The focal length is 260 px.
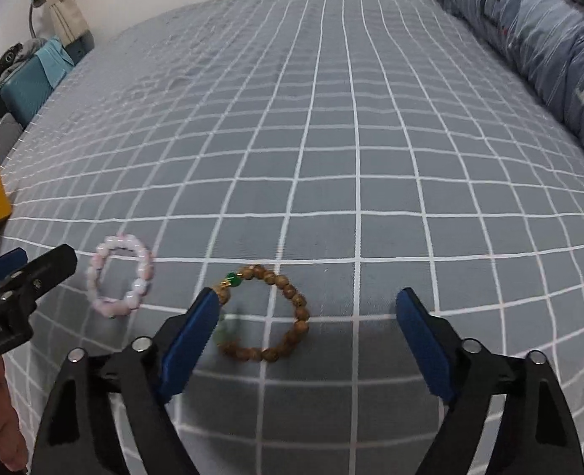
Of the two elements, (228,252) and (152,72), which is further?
(152,72)

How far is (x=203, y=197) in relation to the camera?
201 millimetres

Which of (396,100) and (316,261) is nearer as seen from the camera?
(316,261)

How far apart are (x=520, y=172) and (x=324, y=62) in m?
0.32

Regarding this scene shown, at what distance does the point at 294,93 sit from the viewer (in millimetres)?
284

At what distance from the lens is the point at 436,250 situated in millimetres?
153

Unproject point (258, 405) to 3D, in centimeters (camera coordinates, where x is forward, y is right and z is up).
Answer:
(11.9, -2.0, -9.1)

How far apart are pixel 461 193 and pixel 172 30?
859 millimetres

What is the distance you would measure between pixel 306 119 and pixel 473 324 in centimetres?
23.7

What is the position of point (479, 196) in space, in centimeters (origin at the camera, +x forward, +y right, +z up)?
(17.0, 15.3, 3.2)

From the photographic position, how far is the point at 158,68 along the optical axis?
42.4 centimetres

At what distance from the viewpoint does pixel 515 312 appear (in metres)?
0.12

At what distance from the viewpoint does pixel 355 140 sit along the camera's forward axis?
22.2 cm

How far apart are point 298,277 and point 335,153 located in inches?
4.63

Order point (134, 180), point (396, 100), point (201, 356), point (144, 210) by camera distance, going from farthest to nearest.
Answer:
point (396, 100) → point (134, 180) → point (144, 210) → point (201, 356)

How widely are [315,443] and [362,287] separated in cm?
9.6

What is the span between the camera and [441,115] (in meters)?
0.24

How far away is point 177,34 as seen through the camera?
0.52 meters

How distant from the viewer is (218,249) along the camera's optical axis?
17.3cm

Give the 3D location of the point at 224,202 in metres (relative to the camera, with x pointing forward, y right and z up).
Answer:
(0.196, -0.053, 0.027)

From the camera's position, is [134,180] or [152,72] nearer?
[134,180]

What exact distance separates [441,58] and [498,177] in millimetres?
320

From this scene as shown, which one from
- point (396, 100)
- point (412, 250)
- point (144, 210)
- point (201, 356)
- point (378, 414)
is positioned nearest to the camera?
point (378, 414)
